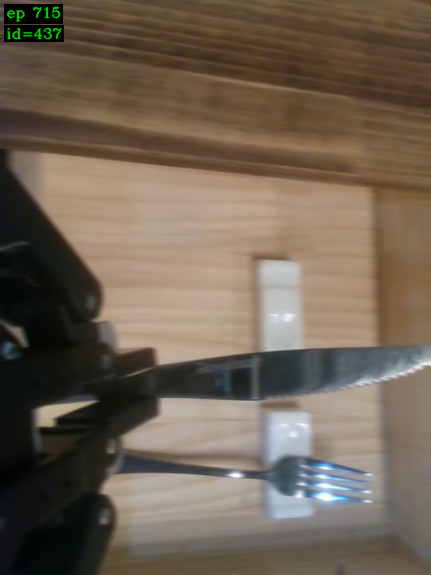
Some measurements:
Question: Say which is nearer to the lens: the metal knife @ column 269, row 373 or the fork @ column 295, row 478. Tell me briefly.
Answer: Should be the metal knife.

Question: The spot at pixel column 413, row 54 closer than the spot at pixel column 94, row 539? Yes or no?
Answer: No.

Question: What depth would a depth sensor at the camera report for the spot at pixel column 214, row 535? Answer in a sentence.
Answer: Its depth is about 38.4 cm.

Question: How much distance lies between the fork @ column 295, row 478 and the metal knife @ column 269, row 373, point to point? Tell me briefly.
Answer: About 24.7 cm, straight-line.

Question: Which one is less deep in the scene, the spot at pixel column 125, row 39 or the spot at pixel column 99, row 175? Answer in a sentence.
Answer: Pretty sure it's the spot at pixel column 125, row 39.

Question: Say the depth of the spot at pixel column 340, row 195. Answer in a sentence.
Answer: It's roughly 44.6 cm from the lens.

